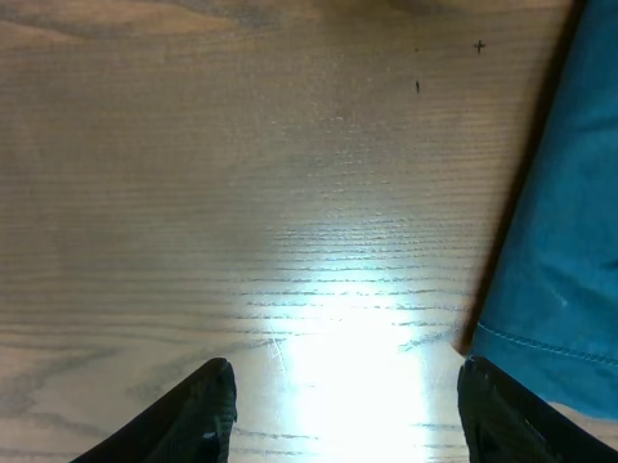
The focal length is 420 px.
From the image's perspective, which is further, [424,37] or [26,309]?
[26,309]

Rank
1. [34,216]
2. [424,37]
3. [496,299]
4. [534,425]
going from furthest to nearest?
[34,216]
[496,299]
[424,37]
[534,425]

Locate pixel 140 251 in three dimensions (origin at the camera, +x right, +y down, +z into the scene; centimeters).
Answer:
(-9.9, 1.2, 25.8)

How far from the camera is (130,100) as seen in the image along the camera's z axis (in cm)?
23.7

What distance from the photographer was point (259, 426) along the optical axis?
11.08 inches

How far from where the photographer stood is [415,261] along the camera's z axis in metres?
0.243

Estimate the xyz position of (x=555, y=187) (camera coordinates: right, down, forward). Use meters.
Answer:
(0.137, -0.025, 0.220)

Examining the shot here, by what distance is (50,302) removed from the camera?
0.894ft

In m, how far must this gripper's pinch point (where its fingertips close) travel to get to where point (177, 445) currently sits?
0.040

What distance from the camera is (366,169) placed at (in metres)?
0.233

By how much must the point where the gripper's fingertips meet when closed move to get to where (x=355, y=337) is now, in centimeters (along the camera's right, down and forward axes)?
(2.2, 3.2, 16.4)

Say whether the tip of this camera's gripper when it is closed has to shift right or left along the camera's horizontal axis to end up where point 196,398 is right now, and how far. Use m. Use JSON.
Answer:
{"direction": "left", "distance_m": 0.028}

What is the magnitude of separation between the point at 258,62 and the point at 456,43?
0.105 m

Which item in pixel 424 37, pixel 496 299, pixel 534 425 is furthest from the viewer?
pixel 496 299

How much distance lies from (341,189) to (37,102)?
173 mm

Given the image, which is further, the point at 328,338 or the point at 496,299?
the point at 328,338

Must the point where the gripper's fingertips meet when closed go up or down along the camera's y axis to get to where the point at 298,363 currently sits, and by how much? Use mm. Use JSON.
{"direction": "down", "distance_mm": 50}

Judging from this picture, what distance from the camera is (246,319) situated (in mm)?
263

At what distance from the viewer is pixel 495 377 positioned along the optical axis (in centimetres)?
7.7

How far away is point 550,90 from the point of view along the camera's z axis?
21.3cm

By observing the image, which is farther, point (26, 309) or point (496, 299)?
point (26, 309)

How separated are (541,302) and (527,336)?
22mm

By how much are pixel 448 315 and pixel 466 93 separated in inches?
5.13

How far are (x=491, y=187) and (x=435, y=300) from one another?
0.075 metres

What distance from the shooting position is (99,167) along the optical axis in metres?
0.248

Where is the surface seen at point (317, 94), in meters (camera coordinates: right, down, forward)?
(0.005, -0.074, 0.226)

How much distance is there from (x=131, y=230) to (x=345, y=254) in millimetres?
126
